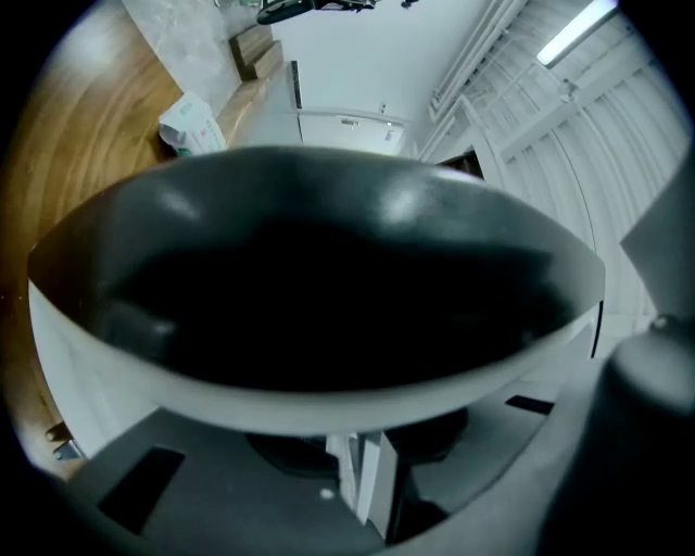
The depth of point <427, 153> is 90.8 in.
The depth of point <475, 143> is 52.7 in.
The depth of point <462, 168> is 65.9 in.
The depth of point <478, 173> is 58.8 in.
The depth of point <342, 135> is 103.4 in.
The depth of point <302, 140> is 106.3 in.
